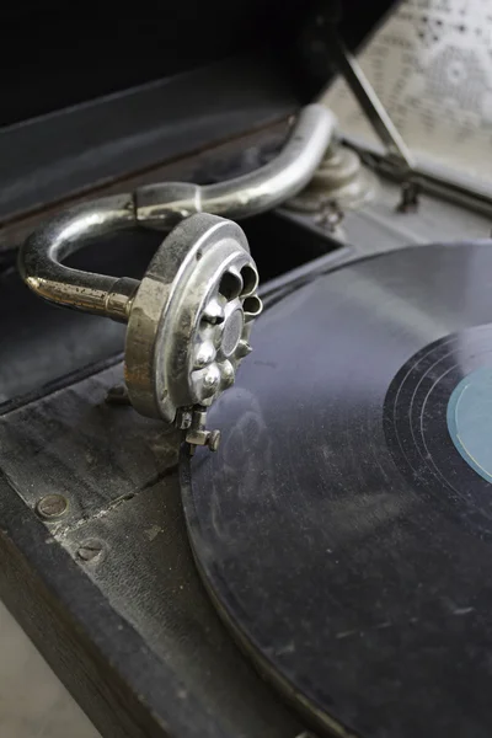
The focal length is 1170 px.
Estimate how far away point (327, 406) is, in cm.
44.5
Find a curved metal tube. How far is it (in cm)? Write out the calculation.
Position in the image: (164, 218)
Opposite edges: (26, 282), (331, 137)
Apparent size = √((331 - 26)² + (282 - 137)²) = 338 px
Physical size ≈ 14.0 cm
Depth = focal length × physical size / apparent size = 1170 × 14.0 / 338 = 48.5 cm
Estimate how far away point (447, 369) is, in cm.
46.9
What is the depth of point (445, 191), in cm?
64.3
